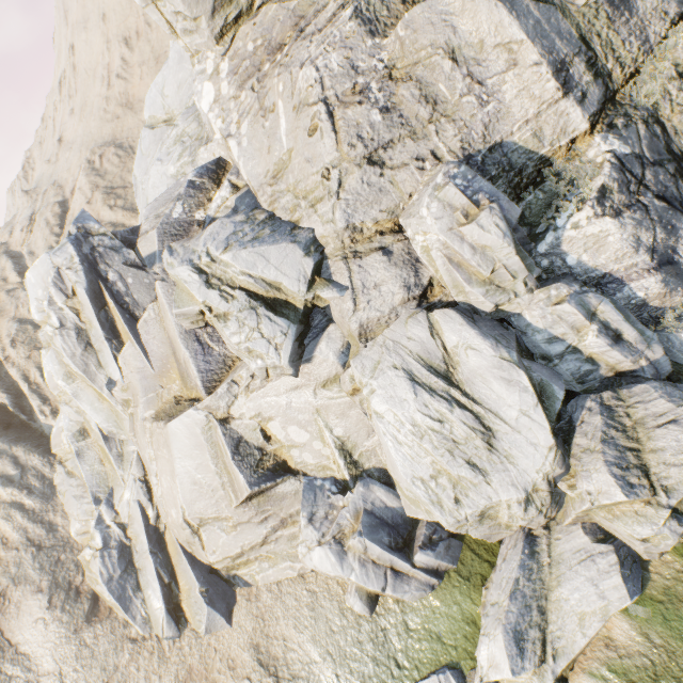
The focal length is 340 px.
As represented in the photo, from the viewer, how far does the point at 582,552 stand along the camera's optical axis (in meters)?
8.73

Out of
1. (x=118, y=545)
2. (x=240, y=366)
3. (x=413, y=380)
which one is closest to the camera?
(x=413, y=380)

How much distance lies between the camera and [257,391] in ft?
40.5

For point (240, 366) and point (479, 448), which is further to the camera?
point (240, 366)

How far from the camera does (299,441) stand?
39.8 feet

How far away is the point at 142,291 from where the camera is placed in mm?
13781

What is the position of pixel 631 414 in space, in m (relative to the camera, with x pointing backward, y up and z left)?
(-8.12, -1.74, -6.89)

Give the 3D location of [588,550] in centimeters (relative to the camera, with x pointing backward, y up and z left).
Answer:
(-865, -528, -626)

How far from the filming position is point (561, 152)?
9.38 m

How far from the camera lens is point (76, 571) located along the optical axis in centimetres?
1567

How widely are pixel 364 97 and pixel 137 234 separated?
10.3 m

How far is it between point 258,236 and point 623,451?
37.9 feet

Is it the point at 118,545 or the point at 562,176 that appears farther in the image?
the point at 118,545

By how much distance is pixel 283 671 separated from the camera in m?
11.4

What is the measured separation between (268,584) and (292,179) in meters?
14.7

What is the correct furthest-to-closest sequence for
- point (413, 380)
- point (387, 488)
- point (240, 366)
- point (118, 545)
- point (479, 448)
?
point (118, 545), point (240, 366), point (387, 488), point (413, 380), point (479, 448)

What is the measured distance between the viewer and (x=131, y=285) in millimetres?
13852

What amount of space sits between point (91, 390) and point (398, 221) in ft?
51.3

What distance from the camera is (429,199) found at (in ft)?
29.3

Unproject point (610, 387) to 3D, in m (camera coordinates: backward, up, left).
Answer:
(-8.91, -1.21, -7.03)

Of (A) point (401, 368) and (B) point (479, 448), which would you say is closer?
(B) point (479, 448)

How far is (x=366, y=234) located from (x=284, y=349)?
4.56 metres

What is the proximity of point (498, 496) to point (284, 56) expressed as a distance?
15.0 meters
